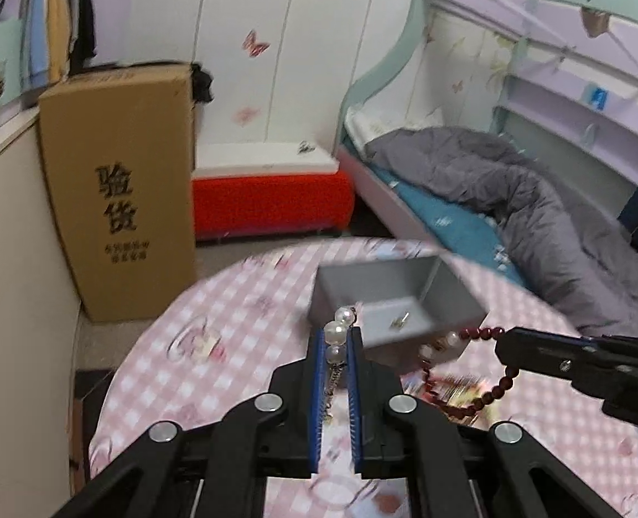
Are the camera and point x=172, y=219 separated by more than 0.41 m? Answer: yes
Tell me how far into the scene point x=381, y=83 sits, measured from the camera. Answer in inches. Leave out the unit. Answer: 63.6
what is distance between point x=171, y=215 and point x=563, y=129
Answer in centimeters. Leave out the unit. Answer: 204.1
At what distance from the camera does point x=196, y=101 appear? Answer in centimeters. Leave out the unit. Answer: 121.1
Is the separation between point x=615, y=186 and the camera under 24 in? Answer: no
